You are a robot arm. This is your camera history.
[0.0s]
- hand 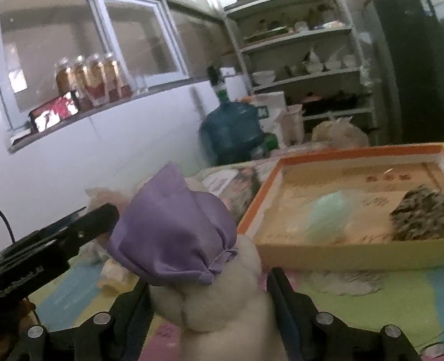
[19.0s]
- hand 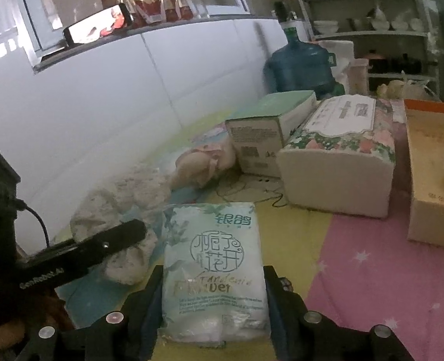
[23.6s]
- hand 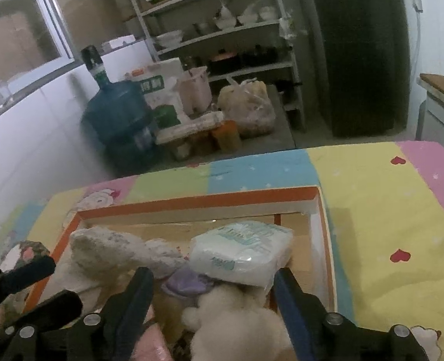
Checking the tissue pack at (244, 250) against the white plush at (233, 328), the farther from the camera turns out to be the tissue pack.
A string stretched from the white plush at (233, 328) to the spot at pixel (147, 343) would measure 52 mm.
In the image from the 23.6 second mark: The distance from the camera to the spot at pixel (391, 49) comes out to 1183 mm.
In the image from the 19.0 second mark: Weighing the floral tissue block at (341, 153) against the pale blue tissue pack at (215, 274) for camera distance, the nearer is the pale blue tissue pack.
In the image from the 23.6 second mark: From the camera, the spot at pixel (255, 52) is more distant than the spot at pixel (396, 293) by 1486 mm.
